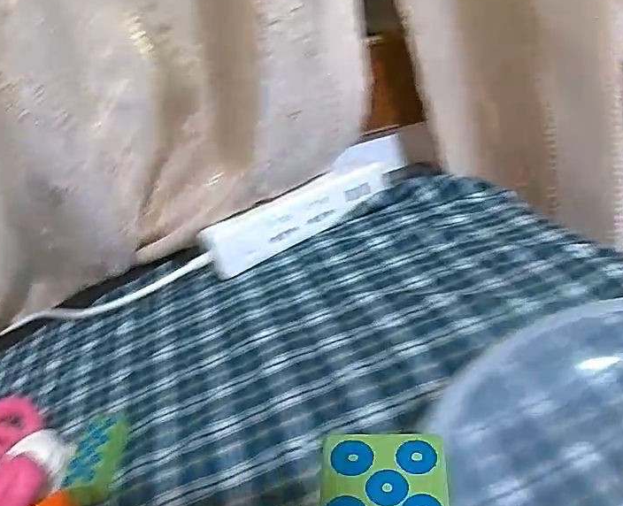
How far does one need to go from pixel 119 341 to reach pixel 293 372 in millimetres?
195

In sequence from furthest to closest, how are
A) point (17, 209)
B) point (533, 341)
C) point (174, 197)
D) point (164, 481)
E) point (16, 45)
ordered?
point (174, 197)
point (17, 209)
point (16, 45)
point (164, 481)
point (533, 341)

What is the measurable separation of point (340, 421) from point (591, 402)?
12.8 cm

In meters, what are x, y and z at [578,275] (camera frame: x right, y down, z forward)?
(0.175, 0.008, 0.335)

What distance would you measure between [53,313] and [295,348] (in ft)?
1.083

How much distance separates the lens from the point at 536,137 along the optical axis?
0.553 meters

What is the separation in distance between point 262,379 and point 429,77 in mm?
388

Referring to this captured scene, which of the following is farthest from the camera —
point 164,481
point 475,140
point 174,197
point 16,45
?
point 475,140

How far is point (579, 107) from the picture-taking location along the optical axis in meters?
0.497

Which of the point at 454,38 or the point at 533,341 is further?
the point at 454,38

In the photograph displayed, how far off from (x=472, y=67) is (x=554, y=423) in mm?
462

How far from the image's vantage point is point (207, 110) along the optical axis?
550 mm

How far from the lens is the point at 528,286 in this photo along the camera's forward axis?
33.8 cm

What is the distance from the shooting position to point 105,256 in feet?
1.727

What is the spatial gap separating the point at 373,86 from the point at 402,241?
0.239 meters

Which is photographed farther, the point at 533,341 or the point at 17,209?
the point at 17,209

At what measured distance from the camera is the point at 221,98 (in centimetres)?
54.2

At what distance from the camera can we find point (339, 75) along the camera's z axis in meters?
0.466

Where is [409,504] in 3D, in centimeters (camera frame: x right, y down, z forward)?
(2.1, 5.6, 11.1)

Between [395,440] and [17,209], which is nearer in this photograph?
[395,440]

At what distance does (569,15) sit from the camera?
455 millimetres

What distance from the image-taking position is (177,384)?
0.354 metres

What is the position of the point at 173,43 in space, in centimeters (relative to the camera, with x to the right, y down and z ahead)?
(-14.1, -21.7, 51.4)
